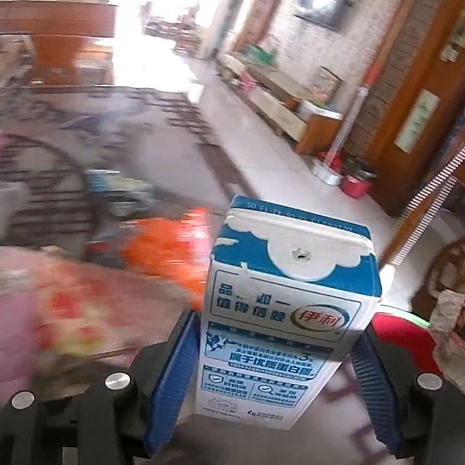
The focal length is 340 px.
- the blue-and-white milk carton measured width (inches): 1.9
